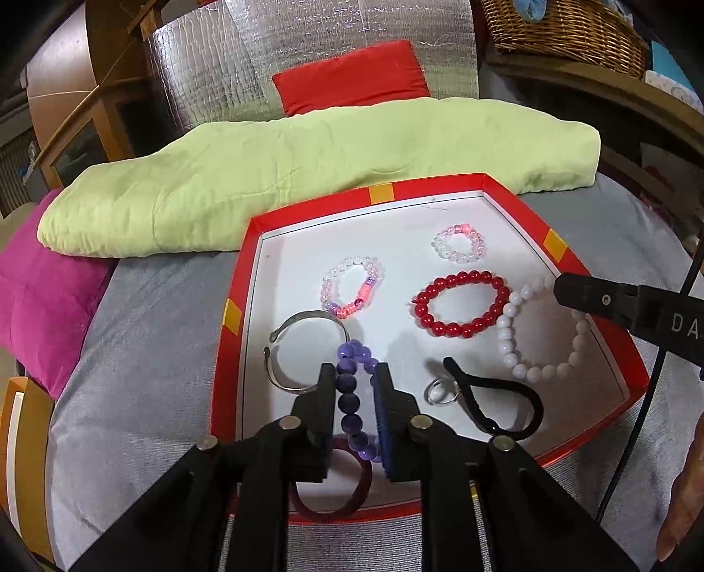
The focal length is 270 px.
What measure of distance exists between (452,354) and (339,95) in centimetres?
71.3

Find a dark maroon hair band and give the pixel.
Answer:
(343,489)

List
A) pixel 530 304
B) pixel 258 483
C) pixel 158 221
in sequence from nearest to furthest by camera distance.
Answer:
pixel 258 483 → pixel 530 304 → pixel 158 221

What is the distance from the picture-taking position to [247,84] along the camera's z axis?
1.854 ft

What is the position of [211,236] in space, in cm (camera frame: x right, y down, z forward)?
(-15.1, -7.0, 25.8)

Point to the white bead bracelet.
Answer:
[541,334]

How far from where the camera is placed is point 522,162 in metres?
0.25

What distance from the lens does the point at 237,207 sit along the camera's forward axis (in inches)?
9.69

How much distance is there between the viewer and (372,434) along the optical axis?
0.14 metres

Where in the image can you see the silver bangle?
(299, 347)

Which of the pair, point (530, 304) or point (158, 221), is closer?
point (530, 304)

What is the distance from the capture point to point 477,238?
0.22 metres

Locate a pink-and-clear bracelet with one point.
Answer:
(352, 288)

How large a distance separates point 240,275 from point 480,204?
0.815ft

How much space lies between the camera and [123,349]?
8.40 inches

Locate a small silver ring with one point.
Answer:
[440, 391]

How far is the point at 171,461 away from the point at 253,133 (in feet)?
1.30

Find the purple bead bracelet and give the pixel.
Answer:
[352,404]

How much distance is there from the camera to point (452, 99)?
30.6cm

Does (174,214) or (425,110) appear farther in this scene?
(425,110)

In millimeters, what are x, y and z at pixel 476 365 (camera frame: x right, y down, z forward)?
(75, 38, 147)

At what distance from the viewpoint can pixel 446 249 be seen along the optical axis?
0.21 metres
